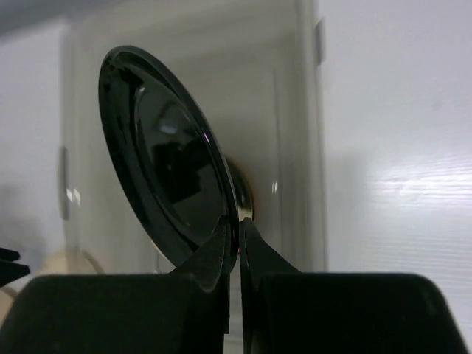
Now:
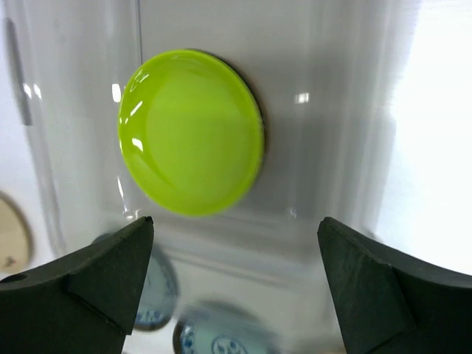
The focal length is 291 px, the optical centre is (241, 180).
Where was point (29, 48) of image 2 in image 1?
[76, 163]
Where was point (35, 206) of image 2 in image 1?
hidden
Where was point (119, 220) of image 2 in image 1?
hidden
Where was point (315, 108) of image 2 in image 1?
[285, 191]
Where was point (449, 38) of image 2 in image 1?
[363, 140]
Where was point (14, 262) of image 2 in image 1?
out of view
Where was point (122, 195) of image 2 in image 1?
hidden
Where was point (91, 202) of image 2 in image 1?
hidden
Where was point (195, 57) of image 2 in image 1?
hidden
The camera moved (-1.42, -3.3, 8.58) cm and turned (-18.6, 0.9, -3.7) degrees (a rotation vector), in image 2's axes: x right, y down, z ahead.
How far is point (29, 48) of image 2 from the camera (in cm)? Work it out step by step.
In image 1: (76, 163)
Lens distortion: small
Without the rotation = (76, 163) rotated by (18.6, -0.9, 3.7) degrees = (61, 50)
Disparity in x = 61 - 29 = 32 px
Pixels from centre = 61 - 241 = -180 px
Depth = (focal length * move right - pixels from centre * move ahead) / disparity = (291 * (-1.42) - (-180) * 8.58) / 32 = (-413.22 - (-1544.4)) / 32 = 1131.18 / 32 = 35.3 cm
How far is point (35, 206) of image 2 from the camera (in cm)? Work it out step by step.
In image 1: hidden, so can't triangulate
Depth ~ 43.8 cm
